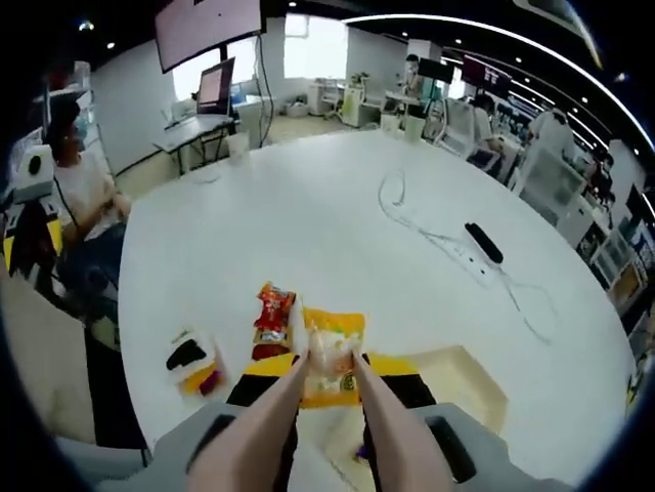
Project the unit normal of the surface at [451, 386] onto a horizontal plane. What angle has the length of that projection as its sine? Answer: 2 deg
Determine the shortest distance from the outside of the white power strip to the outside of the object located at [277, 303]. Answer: 283mm
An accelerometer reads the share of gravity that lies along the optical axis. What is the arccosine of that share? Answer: 44 deg
